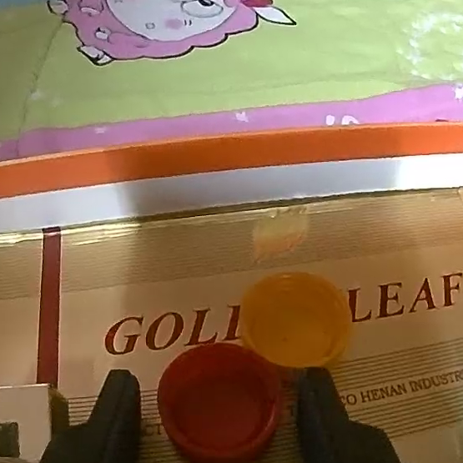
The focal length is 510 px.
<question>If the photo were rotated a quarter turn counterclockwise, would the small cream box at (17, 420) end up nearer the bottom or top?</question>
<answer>Bottom.</answer>
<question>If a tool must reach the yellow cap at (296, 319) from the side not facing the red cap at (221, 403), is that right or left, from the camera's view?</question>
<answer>Right.</answer>
